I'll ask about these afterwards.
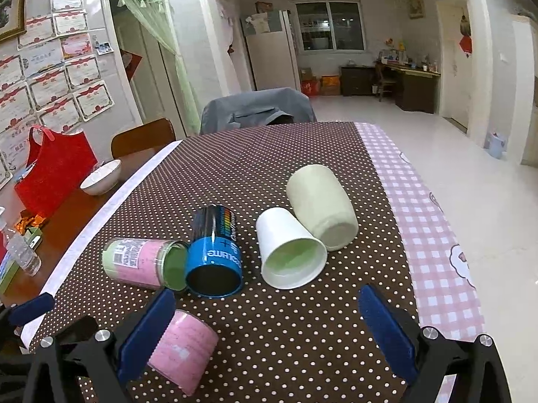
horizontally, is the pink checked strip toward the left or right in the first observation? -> Right
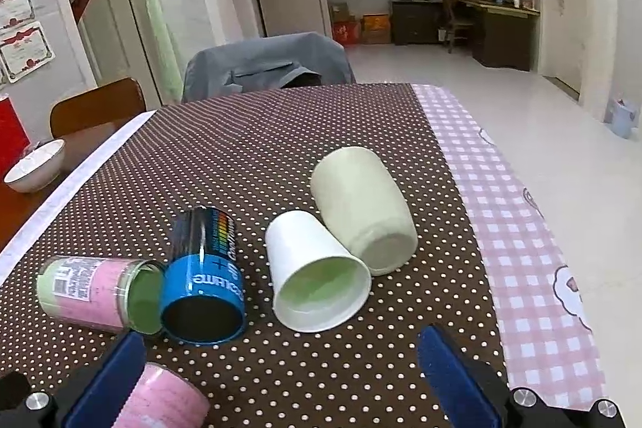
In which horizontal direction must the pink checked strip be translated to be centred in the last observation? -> Left
